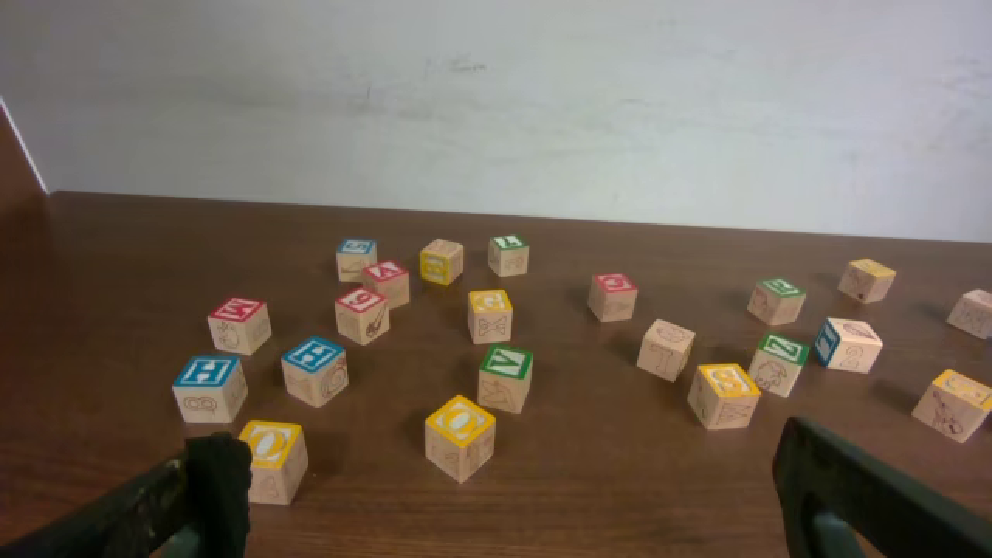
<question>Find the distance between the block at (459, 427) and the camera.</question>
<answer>about 11.3 in</answer>
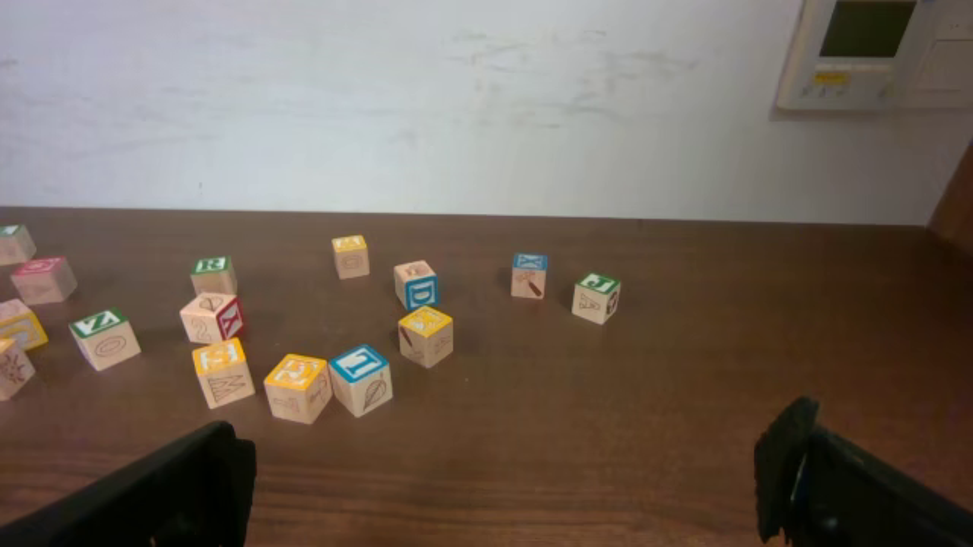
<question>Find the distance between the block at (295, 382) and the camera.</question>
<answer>about 12.6 in</answer>
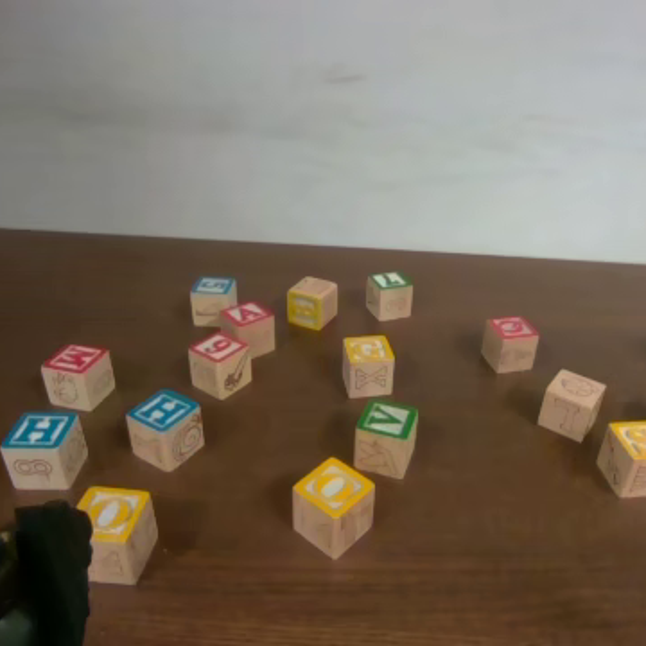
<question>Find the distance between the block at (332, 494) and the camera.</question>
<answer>about 11.3 in</answer>
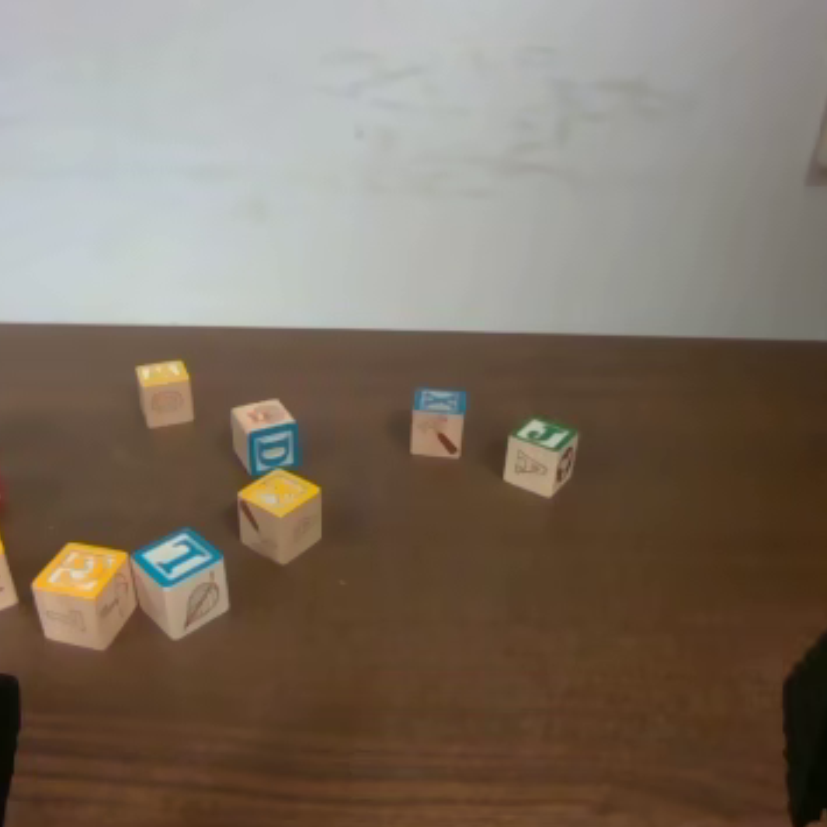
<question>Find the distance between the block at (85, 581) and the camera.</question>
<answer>about 12.6 in</answer>
